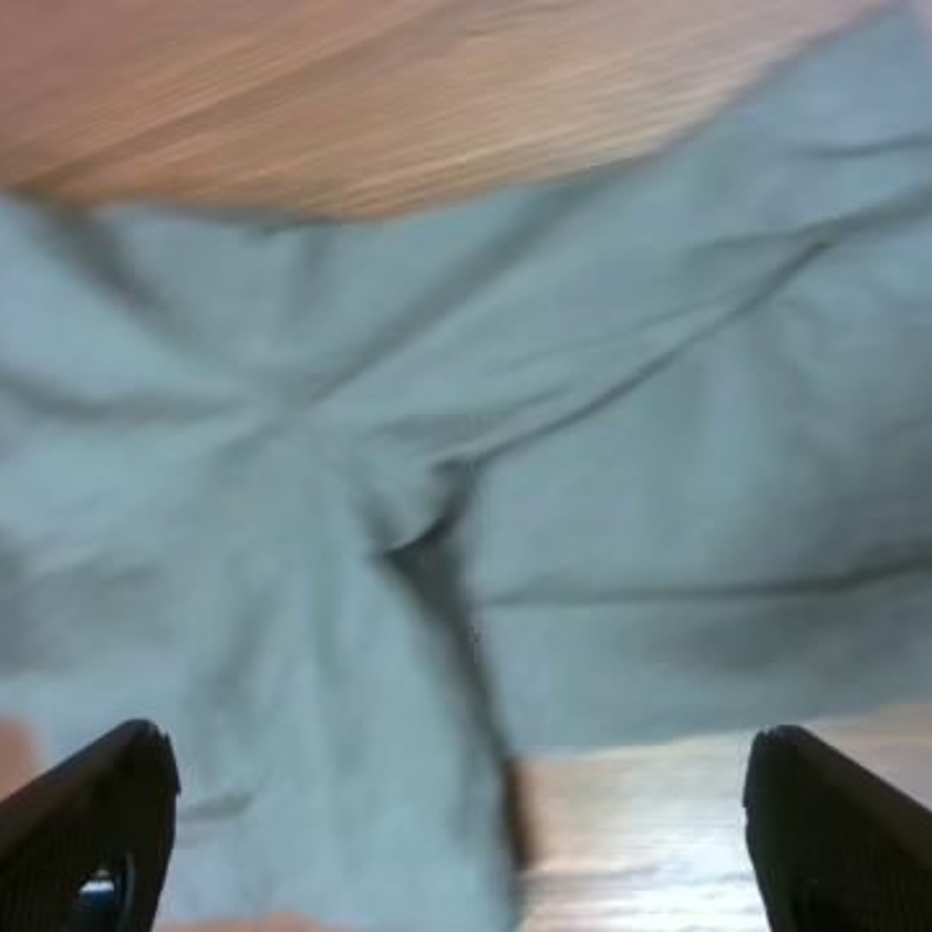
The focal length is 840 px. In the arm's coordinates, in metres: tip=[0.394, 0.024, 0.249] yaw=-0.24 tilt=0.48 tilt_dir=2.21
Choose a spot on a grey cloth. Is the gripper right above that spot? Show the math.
Grey cloth: pixel (578, 415)
Where the gripper would land: (708, 474)
Offset right in the image ≈ -0.054 m
Offset up in the image ≈ 0.022 m
Image right, in the arm's axes = (cos(yaw), sin(yaw)) = (cos(-0.24), sin(-0.24)) = (0.971, -0.238)
Image up, in the arm's axes = (-sin(yaw), cos(yaw)) = (0.238, 0.971)
Move = offset right × image right + offset up × image up = -0.054 × (0.971, -0.238) + 0.022 × (0.238, 0.971) = (-0.047, 0.034) m
Goal = tip + move = (0.394, 0.024) + (-0.047, 0.034) = (0.347, 0.058) m
Distance to move = √((-0.047)² + 0.034²) = 0.058 m
Lined up (within 0.02 m)? 0.058 ≥ 0.02, so no
